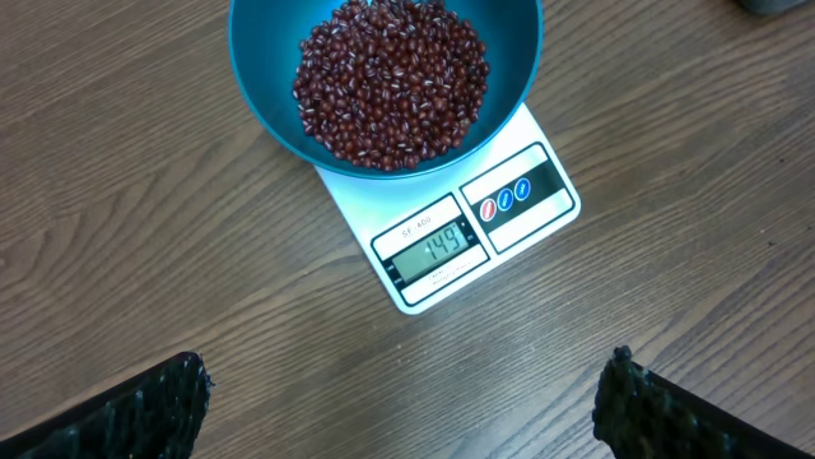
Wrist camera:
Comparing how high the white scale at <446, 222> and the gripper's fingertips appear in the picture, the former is higher.
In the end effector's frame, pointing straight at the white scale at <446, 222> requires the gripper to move down.
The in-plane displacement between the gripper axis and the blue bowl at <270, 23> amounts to 83 millimetres to the left and 75 millimetres up.
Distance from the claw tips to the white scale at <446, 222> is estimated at 203 millimetres.
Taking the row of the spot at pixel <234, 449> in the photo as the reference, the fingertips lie above it.
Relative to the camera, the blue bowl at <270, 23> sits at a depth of 247 millimetres.
